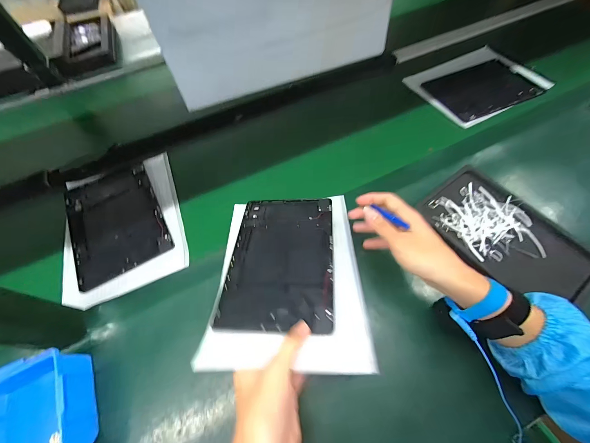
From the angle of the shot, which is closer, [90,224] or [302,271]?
[302,271]

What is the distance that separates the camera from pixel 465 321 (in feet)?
0.995

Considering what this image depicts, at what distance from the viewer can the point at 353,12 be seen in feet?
1.549

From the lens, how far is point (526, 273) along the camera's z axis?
398 mm

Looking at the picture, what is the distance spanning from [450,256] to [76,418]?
0.466 m

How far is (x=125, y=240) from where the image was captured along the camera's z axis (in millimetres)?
455

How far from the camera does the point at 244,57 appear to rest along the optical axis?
17.43 inches

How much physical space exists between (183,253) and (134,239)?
99 mm

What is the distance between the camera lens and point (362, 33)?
0.500 metres

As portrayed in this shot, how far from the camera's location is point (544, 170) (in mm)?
860

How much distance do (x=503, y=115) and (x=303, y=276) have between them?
551 mm

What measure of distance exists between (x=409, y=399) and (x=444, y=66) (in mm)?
712

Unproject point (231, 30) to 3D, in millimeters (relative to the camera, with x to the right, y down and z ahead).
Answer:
(-103, -311, 422)

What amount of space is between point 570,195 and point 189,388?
41.75 inches

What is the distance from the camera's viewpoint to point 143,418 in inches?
12.79

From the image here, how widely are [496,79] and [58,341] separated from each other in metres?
0.992

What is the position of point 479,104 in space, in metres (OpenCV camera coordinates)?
(0.412, -0.260, 0.576)

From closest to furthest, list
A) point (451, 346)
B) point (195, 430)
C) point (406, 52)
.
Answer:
point (195, 430)
point (451, 346)
point (406, 52)

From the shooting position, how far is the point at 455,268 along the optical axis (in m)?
0.293

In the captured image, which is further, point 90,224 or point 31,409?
point 90,224

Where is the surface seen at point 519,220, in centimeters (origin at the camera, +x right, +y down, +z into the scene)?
(36.2, -0.2, 41.7)

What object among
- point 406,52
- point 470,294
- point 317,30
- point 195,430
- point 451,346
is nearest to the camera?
point 470,294

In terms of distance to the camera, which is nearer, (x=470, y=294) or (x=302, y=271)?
(x=470, y=294)
